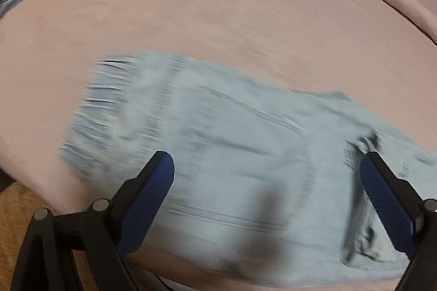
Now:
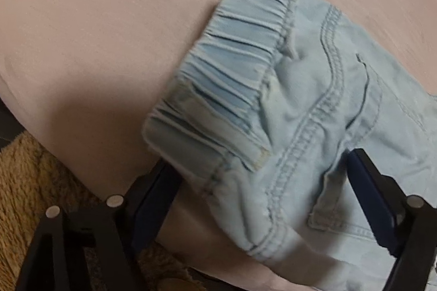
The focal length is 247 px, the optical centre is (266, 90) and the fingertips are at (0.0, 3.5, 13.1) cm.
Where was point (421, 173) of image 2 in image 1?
[293, 166]
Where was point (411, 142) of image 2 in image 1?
[270, 141]
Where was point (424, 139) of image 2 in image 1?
[291, 136]
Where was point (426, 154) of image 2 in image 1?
[293, 148]
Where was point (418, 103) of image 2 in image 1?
[284, 107]
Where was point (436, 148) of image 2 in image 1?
[332, 141]
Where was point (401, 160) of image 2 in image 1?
[259, 157]
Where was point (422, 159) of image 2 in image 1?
[289, 154]
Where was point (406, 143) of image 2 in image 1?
[262, 143]
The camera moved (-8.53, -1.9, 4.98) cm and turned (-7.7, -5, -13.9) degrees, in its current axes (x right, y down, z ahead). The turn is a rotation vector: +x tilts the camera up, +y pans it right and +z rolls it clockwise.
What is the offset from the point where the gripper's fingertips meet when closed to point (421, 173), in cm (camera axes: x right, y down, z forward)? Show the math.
In image 1: (293, 166)
Lens distortion: too large to triangulate
Depth by eye ≈ 15.1 cm
Right of the camera ≈ 11.6 cm
Down from the camera ≈ 6.2 cm
From the fingertips = (right, down, depth) - fingertips = (11.6, 6.2, 15.1) - (0.0, 3.5, 13.1) = (11.6, 2.7, 2.0) cm
Between the fingers? no
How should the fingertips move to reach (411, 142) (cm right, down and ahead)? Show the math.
In image 1: (270, 141)
Lens distortion: too large to triangulate
Depth by eye ≈ 14.1 cm
Right of the camera ≈ 9.6 cm
Down from the camera ≈ 3.5 cm
From the fingertips = (right, down, depth) - fingertips = (9.6, 3.5, 14.1) - (0.0, 3.5, 13.1) = (9.6, 0.0, 1.0) cm
Between the fingers? no
